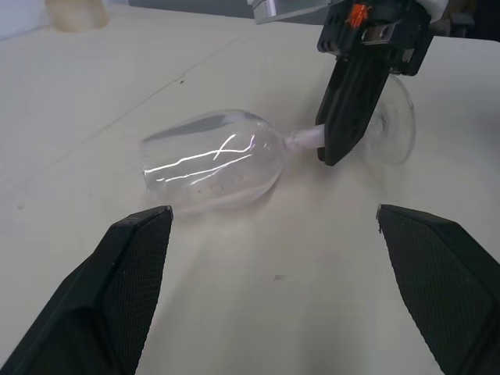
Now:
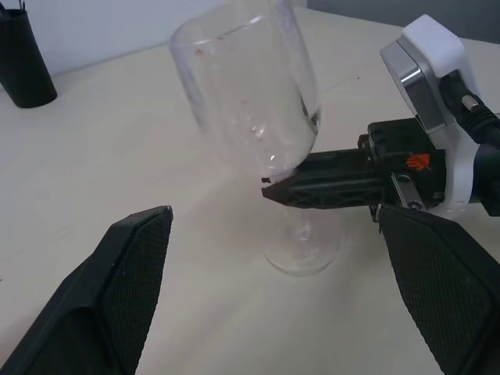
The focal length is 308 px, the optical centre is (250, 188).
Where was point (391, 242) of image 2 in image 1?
on the gripper
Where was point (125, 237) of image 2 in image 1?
on the gripper
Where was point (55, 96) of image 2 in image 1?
out of view
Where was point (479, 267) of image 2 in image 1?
on the gripper
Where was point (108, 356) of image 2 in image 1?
on the gripper
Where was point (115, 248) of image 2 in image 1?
on the gripper
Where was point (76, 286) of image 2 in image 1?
on the gripper
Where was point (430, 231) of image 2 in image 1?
on the gripper
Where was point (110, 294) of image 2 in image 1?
on the gripper
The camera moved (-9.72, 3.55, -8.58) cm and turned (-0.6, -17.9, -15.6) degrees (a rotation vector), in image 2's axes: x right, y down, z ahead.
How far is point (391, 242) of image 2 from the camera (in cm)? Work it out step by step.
In image 1: it moves with the camera, so can't triangulate
Estimated depth ≈ 9.5 cm
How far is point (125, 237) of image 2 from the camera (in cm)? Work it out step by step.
In image 1: it moves with the camera, so can't triangulate
Estimated depth ≈ 7.2 cm
